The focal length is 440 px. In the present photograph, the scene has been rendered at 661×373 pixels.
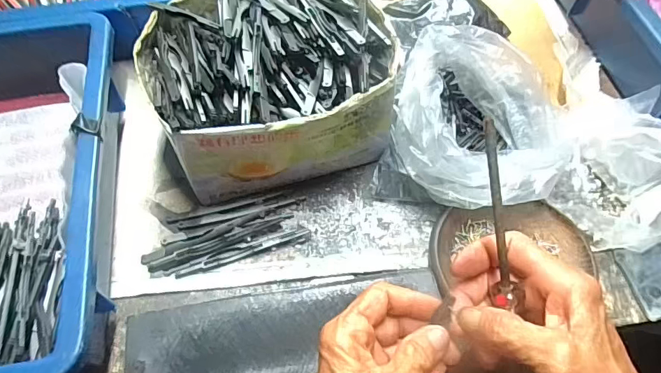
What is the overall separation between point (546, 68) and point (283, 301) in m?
0.336

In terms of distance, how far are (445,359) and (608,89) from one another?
12.77 inches

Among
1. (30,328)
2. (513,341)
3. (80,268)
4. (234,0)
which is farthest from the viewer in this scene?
(234,0)

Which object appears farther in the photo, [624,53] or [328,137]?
[624,53]

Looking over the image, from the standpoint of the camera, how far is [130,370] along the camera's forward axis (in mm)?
288

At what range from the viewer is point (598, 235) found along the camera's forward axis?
34.9 centimetres

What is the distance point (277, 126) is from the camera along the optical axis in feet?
0.926

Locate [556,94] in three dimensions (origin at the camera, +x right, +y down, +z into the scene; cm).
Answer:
(21.2, -8.7, 42.7)

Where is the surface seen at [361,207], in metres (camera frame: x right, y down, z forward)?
(0.025, 0.017, 0.361)

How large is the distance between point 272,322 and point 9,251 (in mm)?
192

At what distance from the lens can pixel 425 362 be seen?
0.247 m

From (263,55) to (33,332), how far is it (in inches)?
9.42

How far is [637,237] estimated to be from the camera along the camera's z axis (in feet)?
1.133

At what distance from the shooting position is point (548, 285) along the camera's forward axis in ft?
0.792

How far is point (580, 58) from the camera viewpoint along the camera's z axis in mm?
442

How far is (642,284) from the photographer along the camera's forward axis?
335 millimetres

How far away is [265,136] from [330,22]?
0.103 metres

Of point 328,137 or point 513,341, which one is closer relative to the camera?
point 513,341

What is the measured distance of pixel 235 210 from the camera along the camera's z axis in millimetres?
355

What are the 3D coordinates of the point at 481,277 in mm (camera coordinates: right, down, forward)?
(90, 54, 272)

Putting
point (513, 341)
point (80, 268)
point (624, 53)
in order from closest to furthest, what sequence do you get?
1. point (513, 341)
2. point (80, 268)
3. point (624, 53)

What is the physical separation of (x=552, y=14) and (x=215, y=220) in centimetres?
40.5

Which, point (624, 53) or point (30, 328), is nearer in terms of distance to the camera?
point (30, 328)
